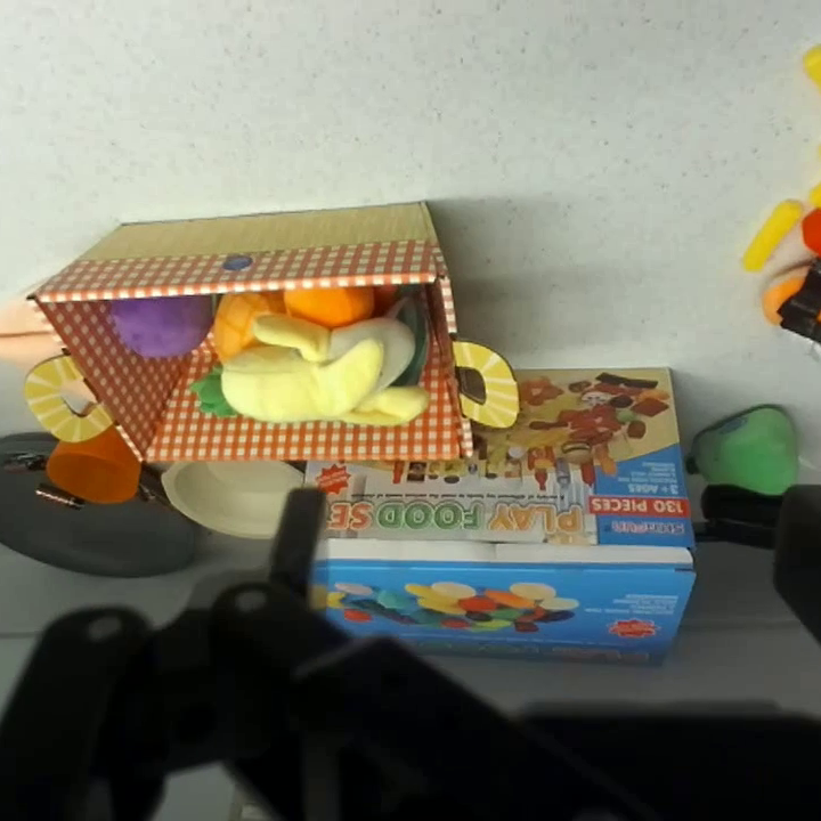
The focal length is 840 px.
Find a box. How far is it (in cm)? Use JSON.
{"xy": [358, 246], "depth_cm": 51.1}
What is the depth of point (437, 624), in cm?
66.6
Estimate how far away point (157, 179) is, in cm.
56.5
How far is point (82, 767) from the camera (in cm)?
8.5
